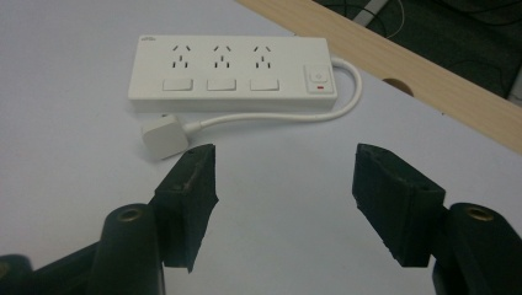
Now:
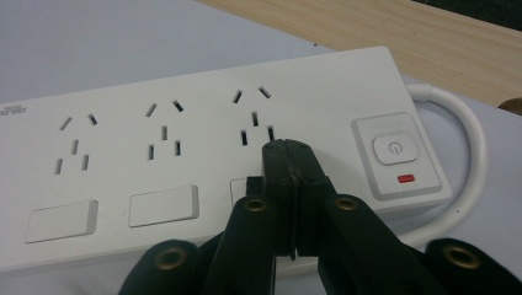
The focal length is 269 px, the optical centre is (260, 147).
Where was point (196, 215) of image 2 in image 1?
[235, 89]
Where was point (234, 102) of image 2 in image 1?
[254, 51]
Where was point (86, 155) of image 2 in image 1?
[186, 62]
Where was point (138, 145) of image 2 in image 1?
[210, 61]
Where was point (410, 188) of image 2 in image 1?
[321, 91]
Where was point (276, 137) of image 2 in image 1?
[271, 66]
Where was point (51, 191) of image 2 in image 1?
[171, 73]
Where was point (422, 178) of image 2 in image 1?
[326, 88]
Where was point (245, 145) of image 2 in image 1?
[257, 68]
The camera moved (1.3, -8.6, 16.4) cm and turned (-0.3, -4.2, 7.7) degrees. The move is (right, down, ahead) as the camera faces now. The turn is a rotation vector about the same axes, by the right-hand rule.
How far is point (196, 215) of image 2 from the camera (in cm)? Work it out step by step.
In image 1: (235, 89)
Lens distortion: small
Corrected for the turn = (235, 89) rotated by (0.3, 4.2, -7.7) degrees = (247, 90)
Disparity in y = 90 - 215 = -125 px
Pixels from centre = 90 - 147 = -57 px
Depth = (focal length · move down - pixels from centre · move ahead) / disparity = (269 · (-8.6) - (-57) · 16.4) / (-125) = (-2313.4 - (-934.8)) / (-125) = -1378.6 / (-125) = 11.0 cm
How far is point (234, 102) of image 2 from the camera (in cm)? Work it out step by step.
In image 1: (254, 51)
Lens distortion: small
Corrected for the turn = (254, 51) rotated by (0.3, 4.2, -7.7) degrees = (261, 50)
Disparity in y = 50 - 102 = -52 px
Pixels from centre = 50 - 147 = -97 px
Depth = (focal length · move down - pixels from centre · move ahead) / disparity = (269 · (-8.6) - (-97) · 16.4) / (-52) = (-2313.4 - (-1590.8)) / (-52) = -722.6 / (-52) = 13.9 cm
